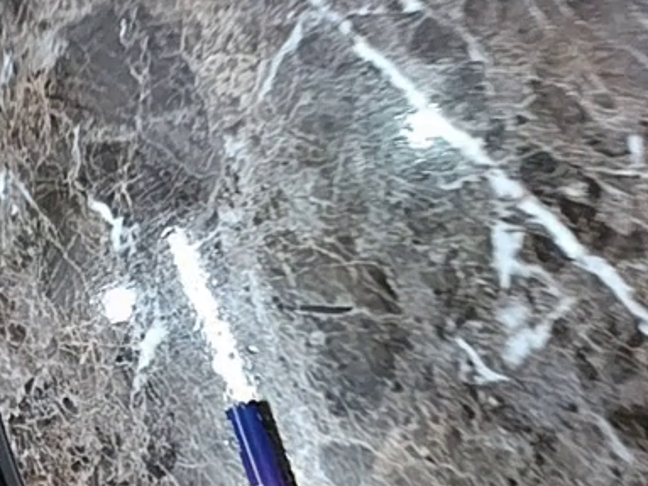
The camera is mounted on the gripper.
**Of pixel (625,469) and pixel (533,126), which is a longer way from the camera? Use a full sentence.**
Of pixel (625,469) and pixel (533,126), the one sitting further away is pixel (533,126).

**How far away does pixel (381,239) sit from the point where this was shot? Report lengths in centimeters. Use a full sentence.**
From the look of it, pixel (381,239) is 18.2 cm from the camera.

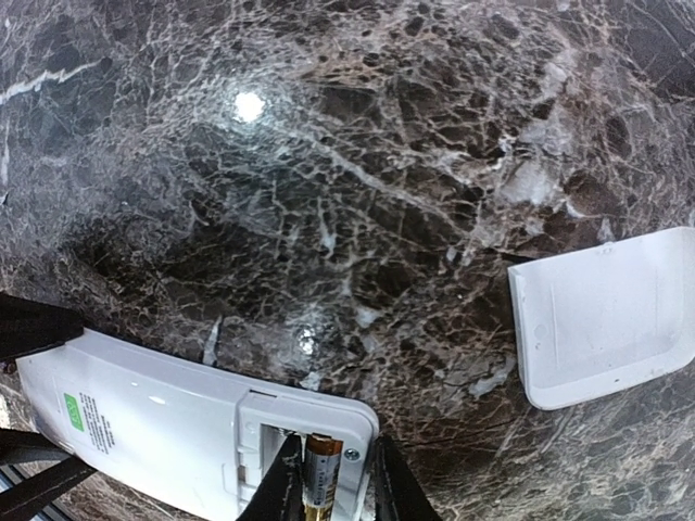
**How far away does pixel (591,415) sit from the point where this was shot? Report lengths in centimeters. Use a full sentence.**
From the look of it, pixel (591,415) is 8.4 cm from the camera.

